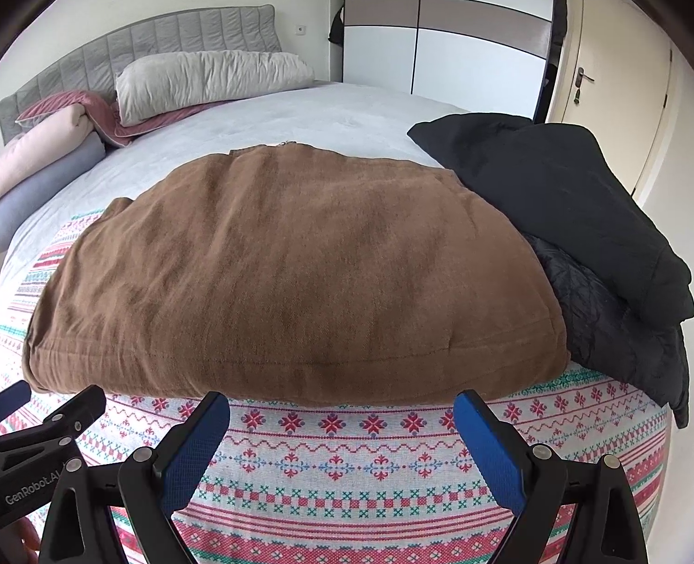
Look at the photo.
Q: How far does pixel [196, 275] lie from the point of view of this shot?
A: Looks like 20.2 cm.
Q: How far is pixel [383, 248] from me, looking through this camera?
A: 23.7 cm from the camera.
Q: depth of pixel [235, 531]
A: About 12.2 cm from the camera.
Q: Going by depth from the camera, is pixel [213, 366] the nearer one relative to pixel [258, 260]? Reply YES or NO.
A: YES.
Q: Find the depth of pixel [158, 166].
A: Estimated at 55.7 cm.
Q: Quick one: depth of pixel [345, 500]?
A: Depth: 14.3 cm.
